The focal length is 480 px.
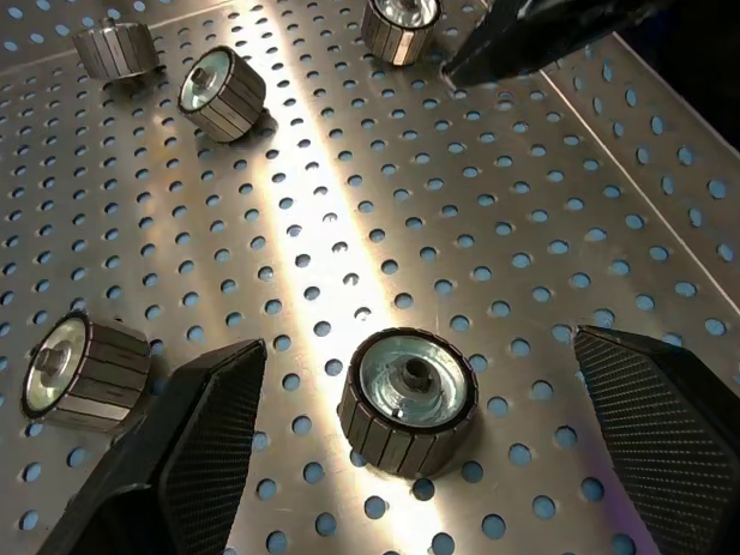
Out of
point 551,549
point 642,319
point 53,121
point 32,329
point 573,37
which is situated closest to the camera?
point 573,37

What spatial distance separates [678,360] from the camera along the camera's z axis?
0.259 ft

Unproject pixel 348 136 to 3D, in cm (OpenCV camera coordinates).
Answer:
(-1.0, -6.4, 21.4)

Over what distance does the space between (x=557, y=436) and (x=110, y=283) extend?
0.577 ft

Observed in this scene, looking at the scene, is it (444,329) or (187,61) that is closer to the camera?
(444,329)

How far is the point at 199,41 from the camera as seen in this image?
0.27m

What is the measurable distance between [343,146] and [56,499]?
16.9 cm

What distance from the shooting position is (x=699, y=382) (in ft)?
0.24

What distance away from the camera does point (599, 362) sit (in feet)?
0.32

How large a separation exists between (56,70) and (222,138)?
0.14 metres

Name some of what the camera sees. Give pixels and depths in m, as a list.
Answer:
- steel tray (662,174): 0.184 m

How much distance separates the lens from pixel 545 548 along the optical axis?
126 mm

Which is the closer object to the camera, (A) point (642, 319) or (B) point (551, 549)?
(B) point (551, 549)

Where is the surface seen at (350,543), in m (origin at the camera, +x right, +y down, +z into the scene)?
(-0.005, 0.076, 0.133)

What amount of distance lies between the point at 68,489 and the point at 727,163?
0.870ft

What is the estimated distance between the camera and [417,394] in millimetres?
131

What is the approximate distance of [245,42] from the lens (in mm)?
264

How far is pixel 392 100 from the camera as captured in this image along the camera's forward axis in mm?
223
